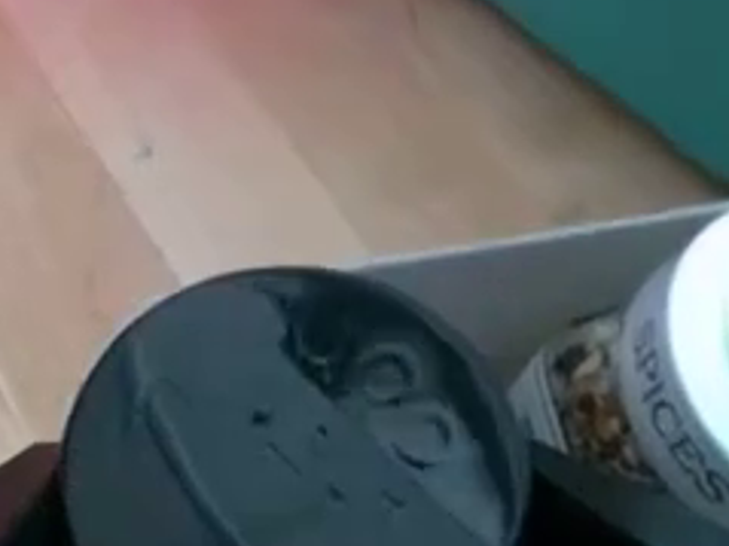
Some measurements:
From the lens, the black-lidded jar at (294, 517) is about 3.4 in away.
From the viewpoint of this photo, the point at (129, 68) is 10.5 in away.
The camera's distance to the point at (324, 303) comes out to 3.9 in.
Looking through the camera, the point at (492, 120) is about 11.1 in away.
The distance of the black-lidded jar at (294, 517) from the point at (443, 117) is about 8.0 in.
